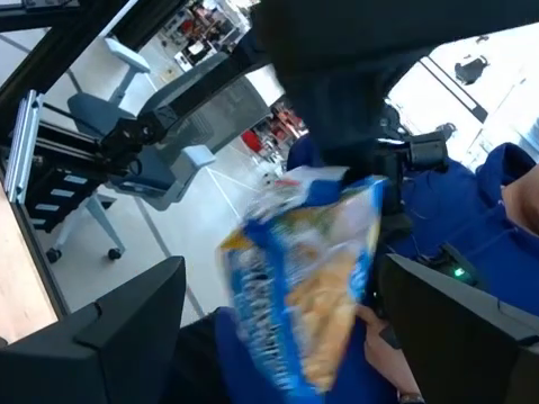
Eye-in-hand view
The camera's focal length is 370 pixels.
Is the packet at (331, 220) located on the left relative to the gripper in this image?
No.
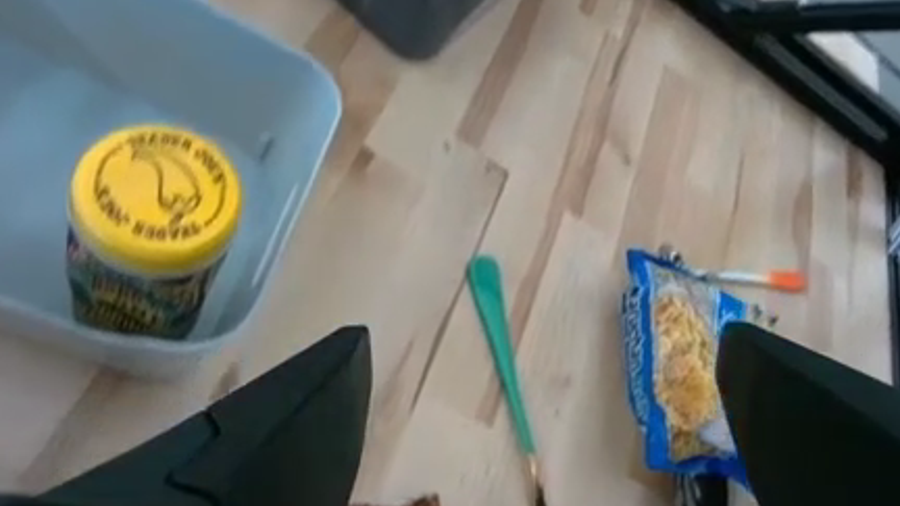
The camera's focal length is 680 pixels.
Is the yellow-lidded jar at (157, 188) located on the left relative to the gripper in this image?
Yes.
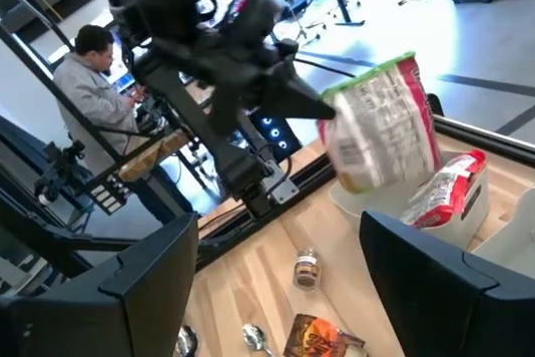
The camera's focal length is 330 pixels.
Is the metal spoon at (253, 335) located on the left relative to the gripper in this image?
Yes.
